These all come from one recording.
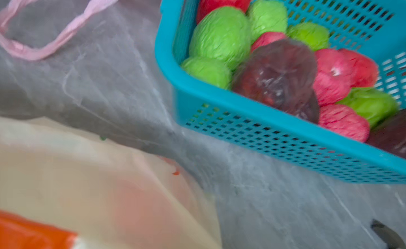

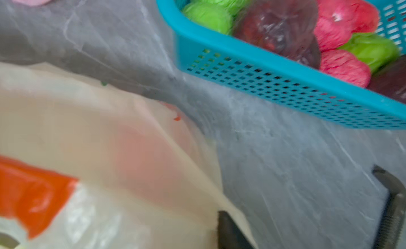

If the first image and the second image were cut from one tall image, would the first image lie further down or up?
Up
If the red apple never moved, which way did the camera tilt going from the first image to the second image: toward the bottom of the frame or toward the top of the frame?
Toward the bottom of the frame
